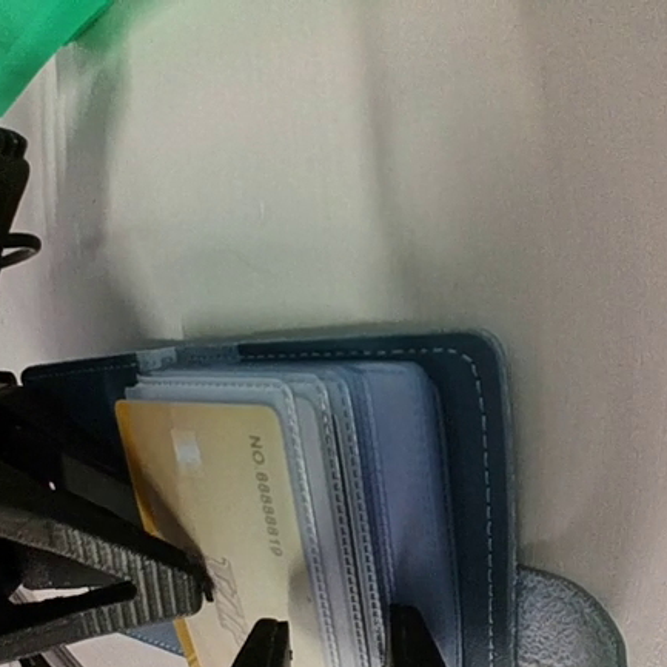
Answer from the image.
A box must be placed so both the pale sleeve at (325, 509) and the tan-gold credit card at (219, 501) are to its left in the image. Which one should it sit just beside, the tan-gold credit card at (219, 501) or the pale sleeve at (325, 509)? The pale sleeve
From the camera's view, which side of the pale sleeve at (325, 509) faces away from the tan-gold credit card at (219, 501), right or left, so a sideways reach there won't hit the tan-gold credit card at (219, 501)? Right
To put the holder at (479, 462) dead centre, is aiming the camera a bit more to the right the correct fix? Yes
